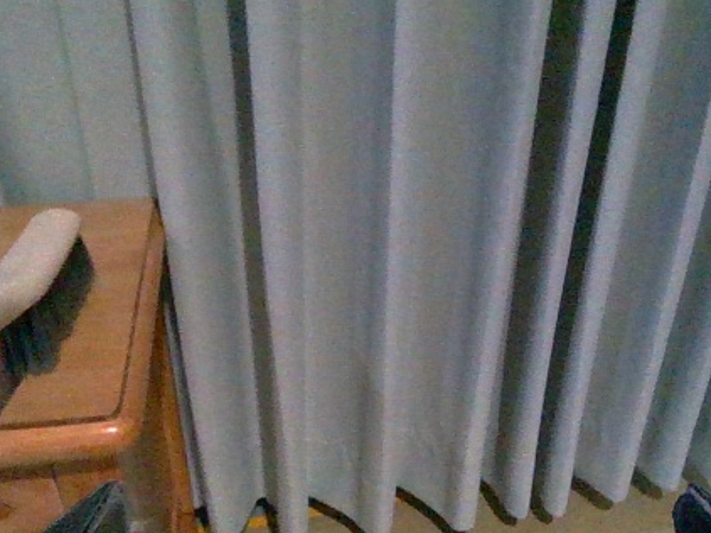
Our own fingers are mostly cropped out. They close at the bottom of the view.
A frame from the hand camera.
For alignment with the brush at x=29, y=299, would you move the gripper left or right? Left.
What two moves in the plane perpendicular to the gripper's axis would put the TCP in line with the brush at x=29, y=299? Left: 8.2 inches, then down: 4.4 inches.
